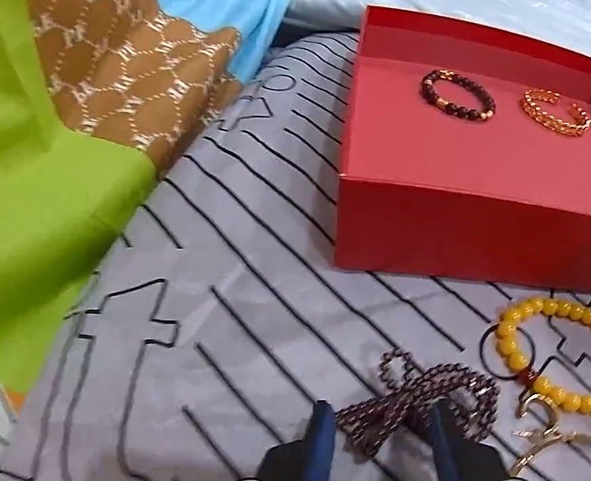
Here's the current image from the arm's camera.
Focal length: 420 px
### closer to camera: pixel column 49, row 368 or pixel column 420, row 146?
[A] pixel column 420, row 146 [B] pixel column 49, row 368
B

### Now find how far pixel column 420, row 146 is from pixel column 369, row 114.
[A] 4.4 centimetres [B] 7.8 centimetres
A

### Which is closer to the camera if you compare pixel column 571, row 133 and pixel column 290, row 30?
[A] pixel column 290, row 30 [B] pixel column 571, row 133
B

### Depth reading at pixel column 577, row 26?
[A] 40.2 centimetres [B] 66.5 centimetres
A

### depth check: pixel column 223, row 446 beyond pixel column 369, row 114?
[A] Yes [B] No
B

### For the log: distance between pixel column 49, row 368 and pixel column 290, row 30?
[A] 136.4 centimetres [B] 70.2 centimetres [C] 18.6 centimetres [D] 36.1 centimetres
D

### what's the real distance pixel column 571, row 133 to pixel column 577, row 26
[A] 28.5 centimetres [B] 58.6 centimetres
A

